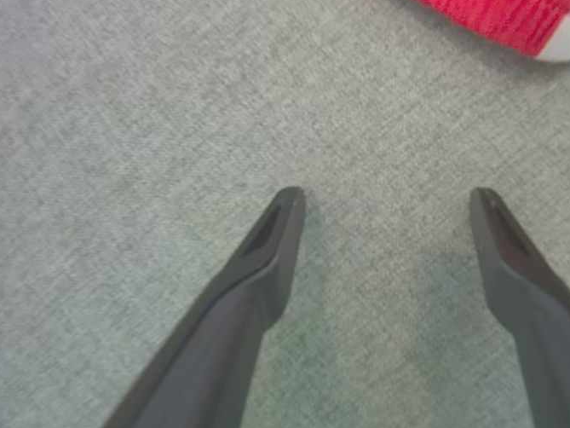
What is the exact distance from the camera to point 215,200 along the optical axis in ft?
0.382

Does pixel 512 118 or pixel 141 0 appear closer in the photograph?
pixel 512 118

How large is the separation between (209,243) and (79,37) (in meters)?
0.072

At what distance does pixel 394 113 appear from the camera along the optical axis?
0.338 feet

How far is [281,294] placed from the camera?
0.088 meters

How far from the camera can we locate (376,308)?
10.7 cm

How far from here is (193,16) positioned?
0.390ft

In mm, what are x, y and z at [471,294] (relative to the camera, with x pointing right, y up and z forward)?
(47, -21, 101)

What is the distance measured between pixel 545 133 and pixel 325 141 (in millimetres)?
57

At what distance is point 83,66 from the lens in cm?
12.9

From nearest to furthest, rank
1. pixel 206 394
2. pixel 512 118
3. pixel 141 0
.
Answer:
pixel 206 394, pixel 512 118, pixel 141 0

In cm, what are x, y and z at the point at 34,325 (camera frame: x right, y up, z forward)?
(-6.8, -3.0, 13.2)

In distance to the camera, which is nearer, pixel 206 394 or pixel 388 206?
pixel 206 394

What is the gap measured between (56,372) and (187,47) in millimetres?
96

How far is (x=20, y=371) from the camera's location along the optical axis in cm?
13.3

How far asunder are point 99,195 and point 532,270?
11.2cm

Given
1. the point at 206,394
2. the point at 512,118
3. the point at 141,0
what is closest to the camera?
the point at 206,394

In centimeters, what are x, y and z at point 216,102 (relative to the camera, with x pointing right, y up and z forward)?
(-1.8, 3.0, 11.6)

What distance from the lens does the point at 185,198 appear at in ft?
0.390

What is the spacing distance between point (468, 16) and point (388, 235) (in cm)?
5.7

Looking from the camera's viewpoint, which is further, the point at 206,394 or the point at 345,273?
the point at 345,273

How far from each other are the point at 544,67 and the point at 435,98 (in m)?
0.029

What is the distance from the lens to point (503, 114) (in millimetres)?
96
